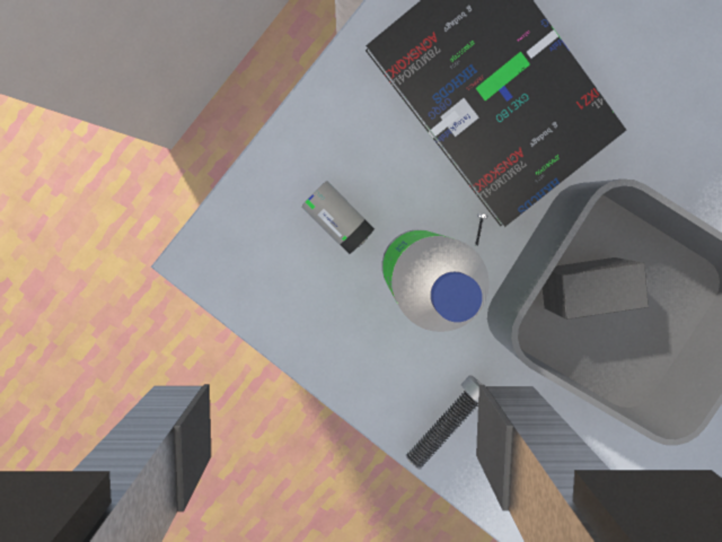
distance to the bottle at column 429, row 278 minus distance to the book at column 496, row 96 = -132 mm
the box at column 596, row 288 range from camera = 482 mm
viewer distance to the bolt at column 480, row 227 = 526 mm
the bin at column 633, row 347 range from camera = 546 mm
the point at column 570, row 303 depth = 483 mm
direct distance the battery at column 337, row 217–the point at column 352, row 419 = 198 mm
